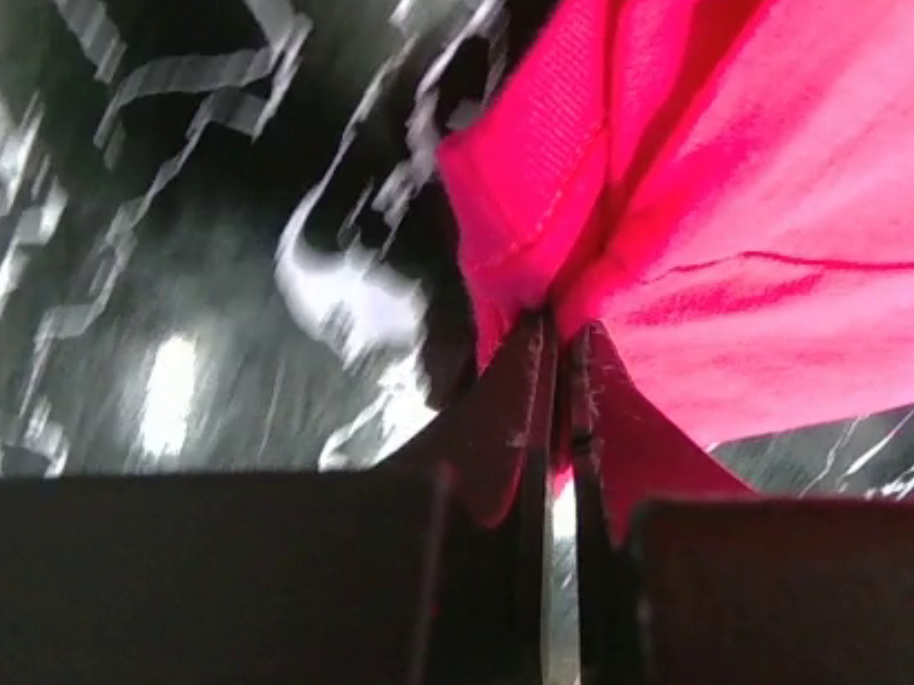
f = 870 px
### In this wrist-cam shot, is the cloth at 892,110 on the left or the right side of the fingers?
Right

